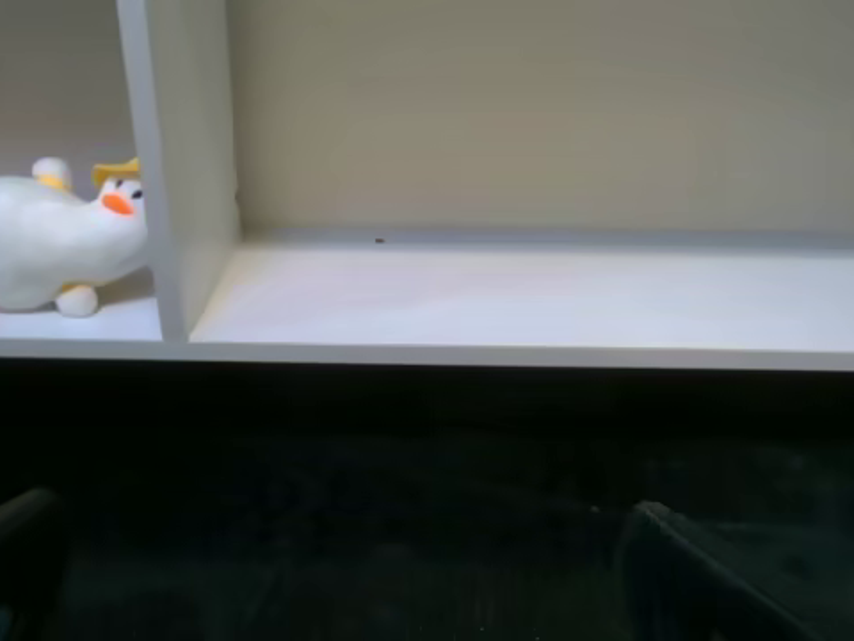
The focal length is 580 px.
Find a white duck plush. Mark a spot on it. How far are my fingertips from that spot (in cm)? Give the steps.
Where the fingertips would meet: at (345, 505), depth ≈ 9.9 cm
White duck plush: at (48, 246), depth ≈ 30.0 cm
Ahead = object depth − fingertip depth = 30.0 − 9.9 = 20.1 cm
Right of the fingertips ≈ -15.3 cm
Down from the fingertips ≈ -7.2 cm
Distance = √(ahead² + right² + down²) = √(20.1² + (-15.3)² + (-7.2)²) = 26.3 cm
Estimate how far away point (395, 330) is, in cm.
32.6
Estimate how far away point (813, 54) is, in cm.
41.6
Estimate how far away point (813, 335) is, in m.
0.33
